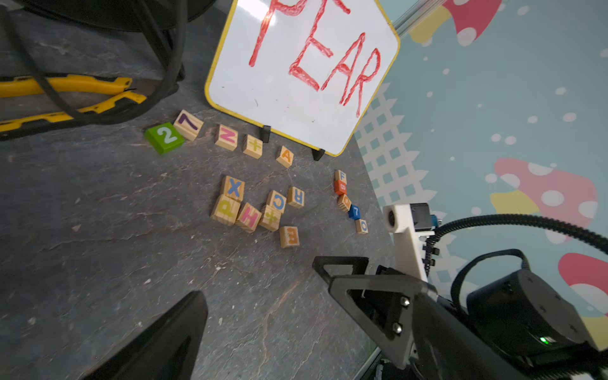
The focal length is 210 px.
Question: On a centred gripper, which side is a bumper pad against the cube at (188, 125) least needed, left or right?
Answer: right

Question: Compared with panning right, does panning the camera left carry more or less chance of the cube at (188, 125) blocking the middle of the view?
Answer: more

